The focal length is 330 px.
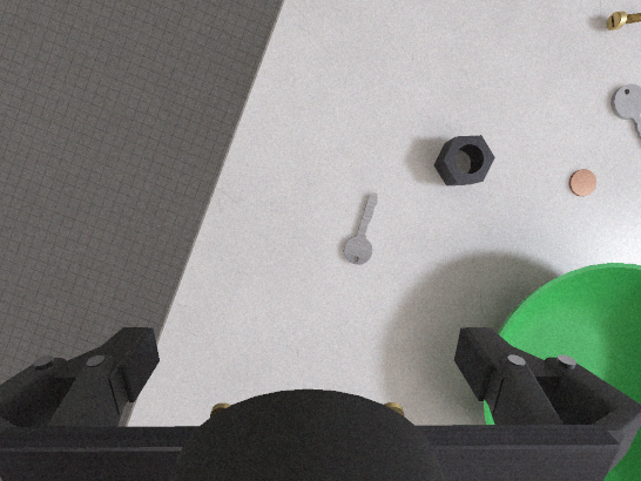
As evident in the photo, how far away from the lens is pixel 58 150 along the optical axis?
37.62 inches

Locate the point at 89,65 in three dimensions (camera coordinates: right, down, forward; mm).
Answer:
(-677, -515, 954)

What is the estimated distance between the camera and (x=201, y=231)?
9.35 inches

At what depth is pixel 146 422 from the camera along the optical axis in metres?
0.24

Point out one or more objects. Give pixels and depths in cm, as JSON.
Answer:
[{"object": "key", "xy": [361, 241], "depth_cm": 24.3}, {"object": "nut", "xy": [474, 154], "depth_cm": 24.2}, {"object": "bowl", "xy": [627, 352], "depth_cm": 25.7}, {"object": "bolt", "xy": [625, 19], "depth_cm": 24.4}, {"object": "coin", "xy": [582, 182], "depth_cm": 25.5}]

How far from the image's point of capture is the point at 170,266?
3.251 feet

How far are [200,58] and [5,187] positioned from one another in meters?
0.69

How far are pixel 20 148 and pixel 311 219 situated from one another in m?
1.15

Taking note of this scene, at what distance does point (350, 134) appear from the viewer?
24.3cm

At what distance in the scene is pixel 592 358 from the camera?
0.849 ft

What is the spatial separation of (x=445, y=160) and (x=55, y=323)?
1201mm

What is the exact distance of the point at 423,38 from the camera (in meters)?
0.24

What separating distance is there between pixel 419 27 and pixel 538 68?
0.09 meters

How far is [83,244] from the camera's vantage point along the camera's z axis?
97.0 cm

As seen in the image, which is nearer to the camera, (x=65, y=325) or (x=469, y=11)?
(x=469, y=11)

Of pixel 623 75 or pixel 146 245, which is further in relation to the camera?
pixel 146 245

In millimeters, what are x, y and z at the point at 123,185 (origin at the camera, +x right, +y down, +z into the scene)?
(-592, -164, 973)
